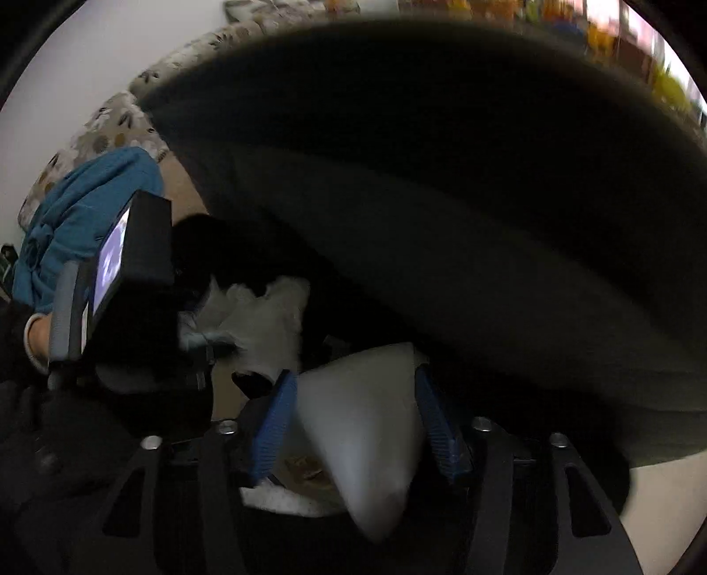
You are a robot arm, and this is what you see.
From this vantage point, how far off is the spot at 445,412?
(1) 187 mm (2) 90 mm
(2)
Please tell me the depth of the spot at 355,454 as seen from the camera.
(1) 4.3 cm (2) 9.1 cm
(2)
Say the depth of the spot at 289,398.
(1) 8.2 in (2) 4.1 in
(2)
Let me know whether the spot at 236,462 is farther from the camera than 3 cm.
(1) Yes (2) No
(1)
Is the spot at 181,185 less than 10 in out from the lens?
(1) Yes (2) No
(2)
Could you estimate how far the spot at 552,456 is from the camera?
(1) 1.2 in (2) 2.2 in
(2)
